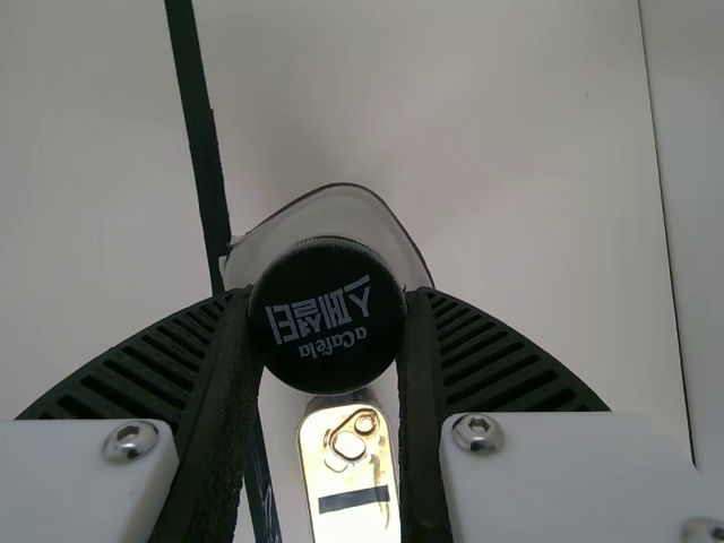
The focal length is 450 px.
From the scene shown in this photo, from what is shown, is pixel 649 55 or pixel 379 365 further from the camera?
pixel 649 55

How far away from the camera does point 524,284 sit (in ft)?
1.020

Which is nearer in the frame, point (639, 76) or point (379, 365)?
point (379, 365)

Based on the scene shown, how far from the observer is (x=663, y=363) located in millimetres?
316

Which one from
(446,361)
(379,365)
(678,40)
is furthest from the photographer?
(678,40)

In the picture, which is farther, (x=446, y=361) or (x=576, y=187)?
(x=576, y=187)

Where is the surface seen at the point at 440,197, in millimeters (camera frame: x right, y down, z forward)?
(54, -51, 307)

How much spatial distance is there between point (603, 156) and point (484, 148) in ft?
0.278

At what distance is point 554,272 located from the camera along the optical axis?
311 millimetres

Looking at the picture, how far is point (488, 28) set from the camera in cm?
30.4

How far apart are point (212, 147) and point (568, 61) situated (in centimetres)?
25.3

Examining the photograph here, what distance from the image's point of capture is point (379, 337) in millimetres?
110

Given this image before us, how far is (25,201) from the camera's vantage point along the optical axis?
0.297 m

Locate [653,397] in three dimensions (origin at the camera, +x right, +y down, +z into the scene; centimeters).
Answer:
(20.9, 9.1, 31.7)

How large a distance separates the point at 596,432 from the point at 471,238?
0.829 feet

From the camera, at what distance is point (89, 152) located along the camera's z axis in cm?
29.7

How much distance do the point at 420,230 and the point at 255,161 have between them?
12.2 centimetres

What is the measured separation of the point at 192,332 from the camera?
10.1 cm

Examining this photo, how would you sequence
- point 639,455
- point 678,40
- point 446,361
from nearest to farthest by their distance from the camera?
1. point 639,455
2. point 446,361
3. point 678,40

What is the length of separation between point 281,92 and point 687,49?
261mm

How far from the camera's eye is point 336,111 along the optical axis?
30.2 centimetres

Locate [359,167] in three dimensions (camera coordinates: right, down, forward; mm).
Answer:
(-2, -70, 304)
